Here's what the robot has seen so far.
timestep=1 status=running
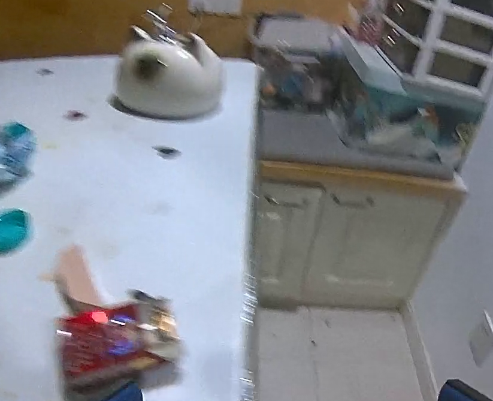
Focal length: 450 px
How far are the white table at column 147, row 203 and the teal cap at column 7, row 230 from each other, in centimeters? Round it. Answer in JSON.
{"answer_cm": 16}
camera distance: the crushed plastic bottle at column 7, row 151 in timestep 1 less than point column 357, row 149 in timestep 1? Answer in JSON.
{"answer": true}
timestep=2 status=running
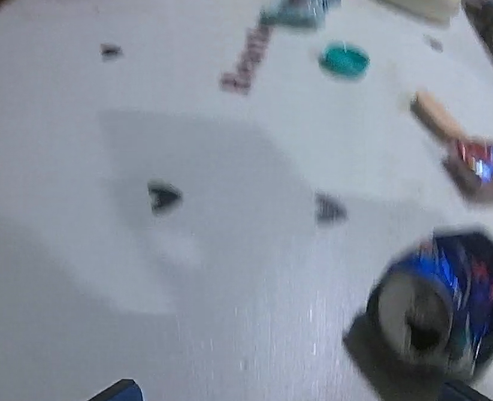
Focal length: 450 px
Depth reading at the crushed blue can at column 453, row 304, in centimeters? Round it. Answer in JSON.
{"answer_cm": 21}
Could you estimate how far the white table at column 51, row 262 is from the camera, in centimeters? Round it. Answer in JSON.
{"answer_cm": 25}
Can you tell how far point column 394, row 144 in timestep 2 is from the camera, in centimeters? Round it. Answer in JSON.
{"answer_cm": 40}
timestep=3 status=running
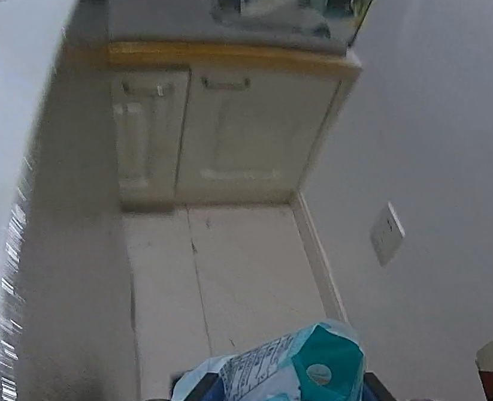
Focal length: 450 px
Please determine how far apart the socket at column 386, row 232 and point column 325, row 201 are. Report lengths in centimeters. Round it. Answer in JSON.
{"answer_cm": 29}
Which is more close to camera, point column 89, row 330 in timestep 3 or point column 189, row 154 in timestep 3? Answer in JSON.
{"answer": "point column 89, row 330 in timestep 3"}
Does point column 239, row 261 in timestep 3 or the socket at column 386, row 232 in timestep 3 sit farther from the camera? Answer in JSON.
{"answer": "point column 239, row 261 in timestep 3"}
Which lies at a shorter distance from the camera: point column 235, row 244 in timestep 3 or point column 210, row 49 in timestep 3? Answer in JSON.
{"answer": "point column 210, row 49 in timestep 3"}
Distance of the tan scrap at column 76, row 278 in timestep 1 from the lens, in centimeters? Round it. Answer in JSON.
{"answer_cm": 36}
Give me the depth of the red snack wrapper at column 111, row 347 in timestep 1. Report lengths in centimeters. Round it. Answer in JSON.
{"answer_cm": 30}
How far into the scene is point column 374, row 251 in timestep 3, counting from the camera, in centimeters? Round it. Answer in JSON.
{"answer_cm": 91}
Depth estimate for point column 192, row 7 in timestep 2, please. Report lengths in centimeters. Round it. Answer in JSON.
{"answer_cm": 54}
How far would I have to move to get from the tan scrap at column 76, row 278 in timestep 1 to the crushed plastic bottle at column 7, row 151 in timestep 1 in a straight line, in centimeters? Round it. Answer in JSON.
{"answer_cm": 22}
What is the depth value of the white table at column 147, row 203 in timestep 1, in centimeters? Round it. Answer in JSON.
{"answer_cm": 48}
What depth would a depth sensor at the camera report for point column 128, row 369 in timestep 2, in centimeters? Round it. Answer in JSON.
{"answer_cm": 22}
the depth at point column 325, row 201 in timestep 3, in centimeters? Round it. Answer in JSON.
{"answer_cm": 114}
